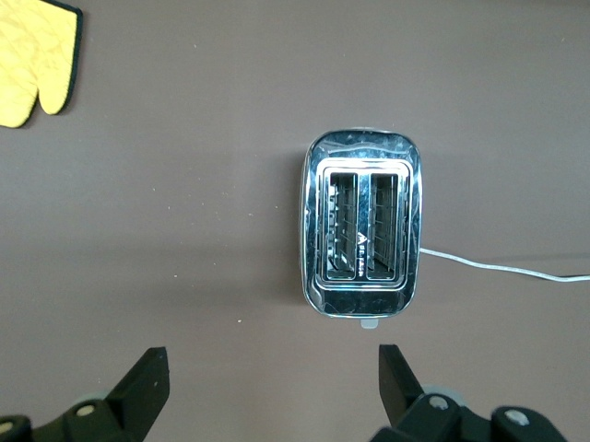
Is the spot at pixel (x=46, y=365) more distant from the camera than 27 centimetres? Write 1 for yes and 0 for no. 1
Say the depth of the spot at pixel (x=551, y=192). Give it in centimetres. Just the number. 64.0
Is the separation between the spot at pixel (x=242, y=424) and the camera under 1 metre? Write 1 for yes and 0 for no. 1
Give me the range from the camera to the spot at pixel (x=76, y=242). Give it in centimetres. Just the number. 62.8
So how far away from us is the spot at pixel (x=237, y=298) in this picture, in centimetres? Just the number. 64.4
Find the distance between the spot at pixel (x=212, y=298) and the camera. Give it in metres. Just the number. 0.643
